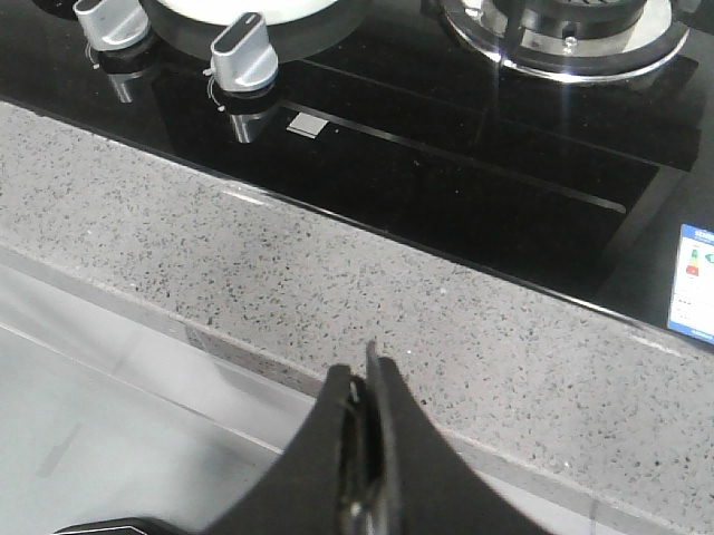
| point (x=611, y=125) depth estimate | 13.2 inches |
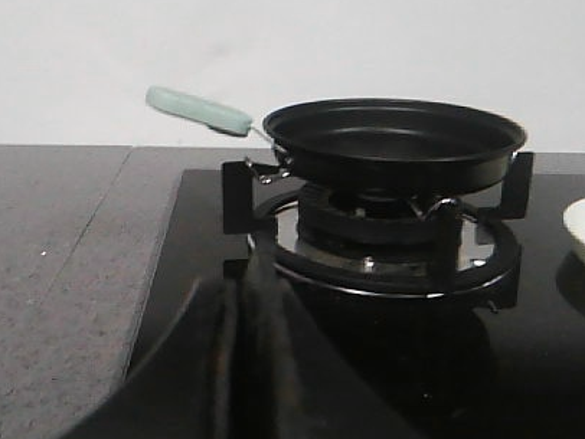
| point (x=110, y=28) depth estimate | 27.3 inches |
